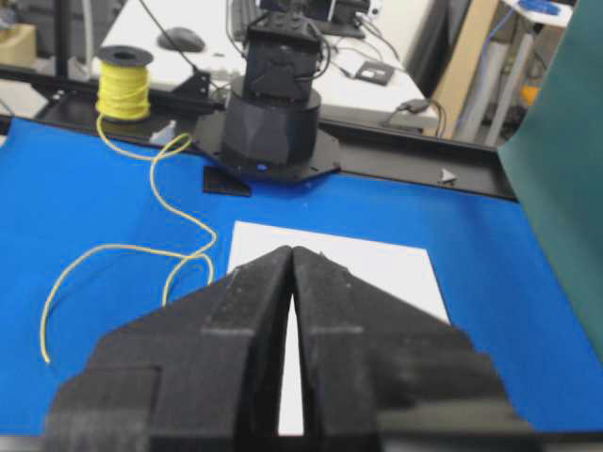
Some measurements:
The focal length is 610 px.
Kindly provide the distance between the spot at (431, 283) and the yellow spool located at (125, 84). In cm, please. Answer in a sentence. As the crow flies, the spot at (431, 283) to the yellow spool located at (125, 84) is 45.0 centimeters.
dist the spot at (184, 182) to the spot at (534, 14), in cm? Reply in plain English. Straight-line distance, the spot at (184, 182) to the spot at (534, 14): 194.1 centimeters.
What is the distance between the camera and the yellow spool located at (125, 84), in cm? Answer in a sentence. From the viewpoint of this photo, the yellow spool located at (125, 84) is 76.3 centimeters away.
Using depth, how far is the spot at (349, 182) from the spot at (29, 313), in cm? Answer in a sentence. The straight-line distance between the spot at (349, 182) and the spot at (29, 313) is 41.5 centimeters.
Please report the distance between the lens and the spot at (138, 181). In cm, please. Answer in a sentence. From the lens, the spot at (138, 181) is about 66.1 centimeters away.
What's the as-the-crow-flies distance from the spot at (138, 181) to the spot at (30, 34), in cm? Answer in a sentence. The segment joining the spot at (138, 181) and the spot at (30, 34) has a length of 249.8 centimeters.
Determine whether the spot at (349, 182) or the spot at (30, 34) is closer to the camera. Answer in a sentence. Of the spot at (349, 182) and the spot at (30, 34), nearest the camera position is the spot at (349, 182).
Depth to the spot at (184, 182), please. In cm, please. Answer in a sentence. In camera coordinates, the spot at (184, 182) has a depth of 69.4 centimeters.
